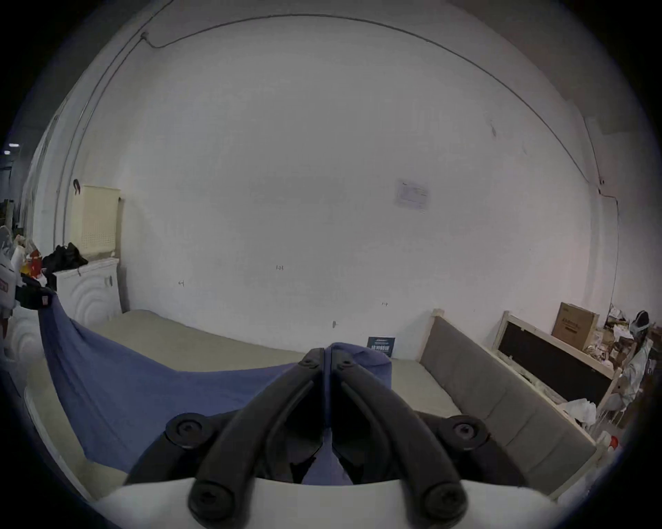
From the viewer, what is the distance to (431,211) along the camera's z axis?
3.383 ft

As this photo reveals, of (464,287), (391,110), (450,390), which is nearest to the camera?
(450,390)

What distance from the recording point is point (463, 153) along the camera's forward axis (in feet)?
3.227

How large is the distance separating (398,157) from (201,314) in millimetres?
1501

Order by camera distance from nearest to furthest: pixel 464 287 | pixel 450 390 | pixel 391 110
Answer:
pixel 450 390
pixel 391 110
pixel 464 287

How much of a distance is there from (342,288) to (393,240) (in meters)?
0.387

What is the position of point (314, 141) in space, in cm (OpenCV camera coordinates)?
(-9.0, -66.9, 92.7)

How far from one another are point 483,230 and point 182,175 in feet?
6.526

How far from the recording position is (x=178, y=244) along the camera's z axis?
94.8 centimetres

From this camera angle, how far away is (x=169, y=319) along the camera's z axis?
1000 millimetres

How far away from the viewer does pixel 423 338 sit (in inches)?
44.10

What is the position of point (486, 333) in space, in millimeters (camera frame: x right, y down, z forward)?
(1263, 562, 1204)

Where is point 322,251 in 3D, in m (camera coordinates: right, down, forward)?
(-0.044, -0.072, 1.021)

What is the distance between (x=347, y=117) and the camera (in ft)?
2.996

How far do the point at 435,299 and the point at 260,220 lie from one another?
1.134 meters

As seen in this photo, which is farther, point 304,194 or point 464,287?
point 464,287

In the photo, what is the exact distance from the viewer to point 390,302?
1091mm

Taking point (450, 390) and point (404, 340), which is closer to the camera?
point (450, 390)

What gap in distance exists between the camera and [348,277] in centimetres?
105.2

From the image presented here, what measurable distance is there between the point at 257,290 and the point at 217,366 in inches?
18.13

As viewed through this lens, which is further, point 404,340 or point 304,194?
point 404,340

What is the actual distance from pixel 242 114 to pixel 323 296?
1187mm

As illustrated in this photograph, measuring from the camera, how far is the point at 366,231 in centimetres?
102.3
